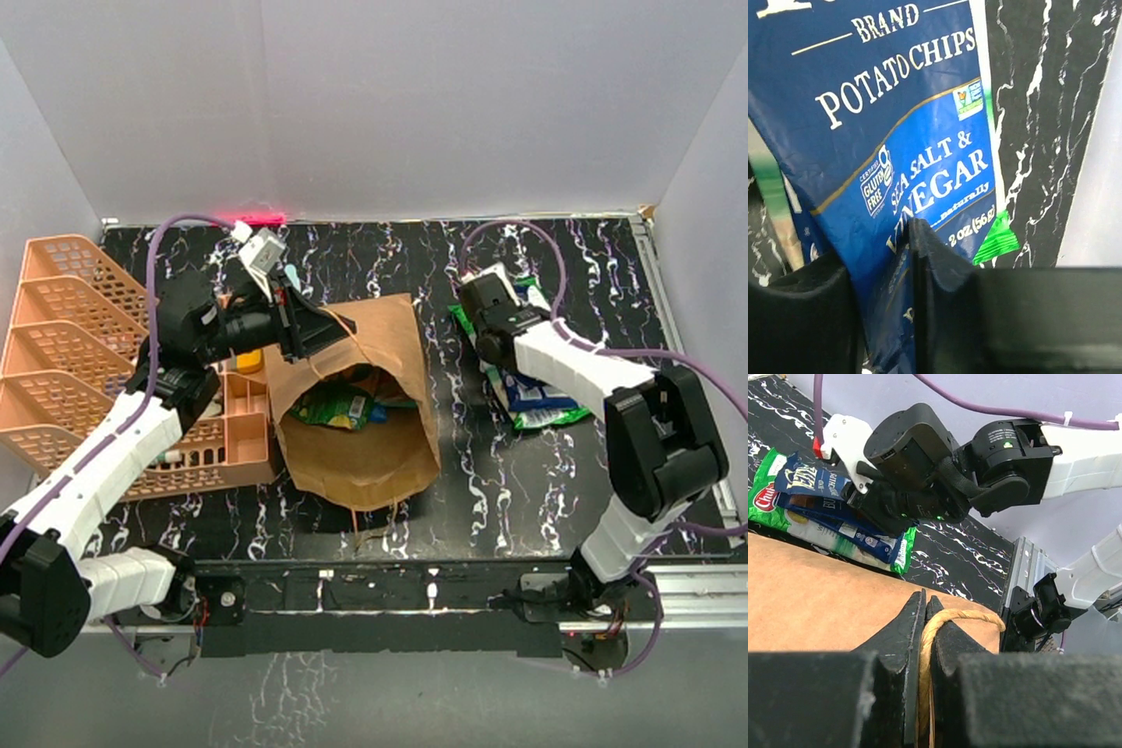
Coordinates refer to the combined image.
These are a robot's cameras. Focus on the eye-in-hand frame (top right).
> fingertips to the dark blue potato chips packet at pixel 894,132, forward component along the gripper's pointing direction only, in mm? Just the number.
26
